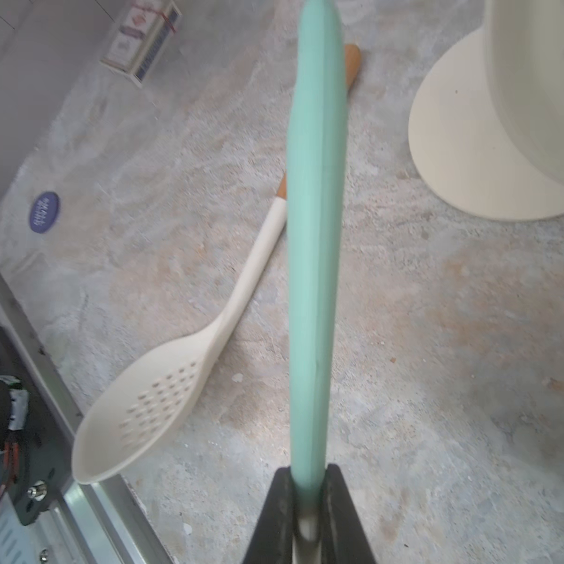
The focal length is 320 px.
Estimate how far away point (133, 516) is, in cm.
26.1
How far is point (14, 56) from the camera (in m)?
0.42
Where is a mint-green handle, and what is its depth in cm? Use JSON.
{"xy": [317, 128], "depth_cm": 5.9}
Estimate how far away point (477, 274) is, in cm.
20.4
